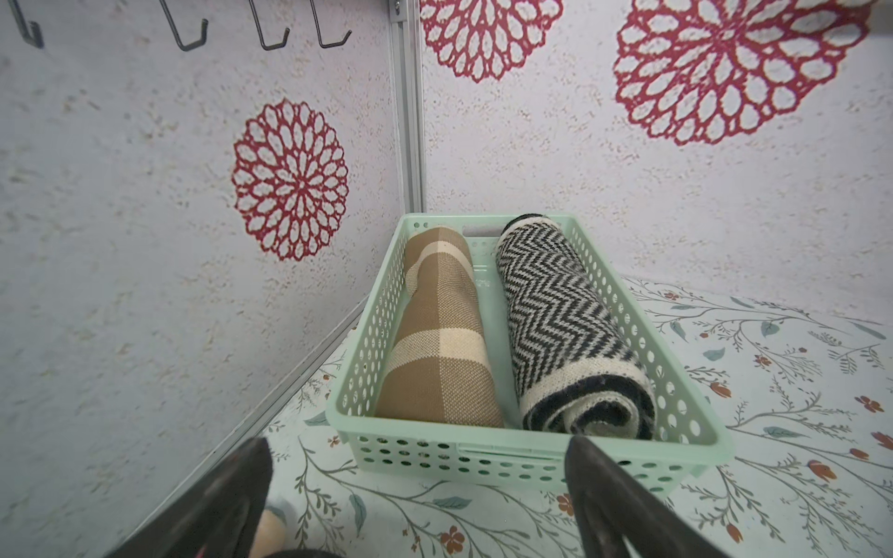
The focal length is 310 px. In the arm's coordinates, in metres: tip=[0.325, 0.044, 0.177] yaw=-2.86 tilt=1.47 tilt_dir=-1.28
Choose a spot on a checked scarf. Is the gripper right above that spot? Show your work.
Checked scarf: pixel (438, 338)
Spot straight below the gripper: below the picture
Error right in the picture ≈ 0.003 m
Error up in the picture ≈ 0.153 m
Picture right, in the arm's axes = (cos(yaw), sin(yaw)) = (cos(-2.86), sin(-2.86)) = (-0.961, -0.278)
Picture up, in the arm's axes = (-sin(yaw), cos(yaw)) = (0.278, -0.961)
Move = error right × picture right + error up × picture up = 0.003 × (-0.961, -0.278) + 0.153 × (0.278, -0.961) = (0.040, -0.148) m
Goal = tip + move = (0.325, 0.044) + (0.040, -0.148) = (0.365, -0.104) m
Distance to move = √(0.040² + (-0.148)²) = 0.153 m
Lined up (within 0.02 m)? 0.153 ≥ 0.02, so no
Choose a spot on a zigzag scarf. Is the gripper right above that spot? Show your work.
Zigzag scarf: pixel (556, 314)
Spot straight below the gripper: below the picture
Error right in the picture ≈ 0.106 m
Error up in the picture ≈ 0.159 m
Picture right, in the arm's axes = (cos(yaw), sin(yaw)) = (cos(-2.86), sin(-2.86)) = (-0.961, -0.278)
Picture up, in the arm's axes = (-sin(yaw), cos(yaw)) = (0.278, -0.961)
Move = error right × picture right + error up × picture up = 0.106 × (-0.961, -0.278) + 0.159 × (0.278, -0.961) = (-0.058, -0.182) m
Goal = tip + move = (0.325, 0.044) + (-0.058, -0.182) = (0.267, -0.138) m
Distance to move = √((-0.058)² + (-0.182)²) = 0.191 m
Lined up (within 0.02 m)? 0.191 ≥ 0.02, so no
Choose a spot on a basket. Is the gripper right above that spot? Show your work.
Basket: pixel (368, 338)
Spot straight below the gripper: below the picture
Error right in the picture ≈ -0.062 m
Error up in the picture ≈ 0.161 m
Picture right, in the arm's axes = (cos(yaw), sin(yaw)) = (cos(-2.86), sin(-2.86)) = (-0.961, -0.278)
Picture up, in the arm's axes = (-sin(yaw), cos(yaw)) = (0.278, -0.961)
Move = error right × picture right + error up × picture up = -0.062 × (-0.961, -0.278) + 0.161 × (0.278, -0.961) = (0.104, -0.137) m
Goal = tip + move = (0.325, 0.044) + (0.104, -0.137) = (0.429, -0.093) m
Distance to move = √(0.104² + (-0.137)²) = 0.172 m
Lined up (within 0.02 m)? 0.172 ≥ 0.02, so no
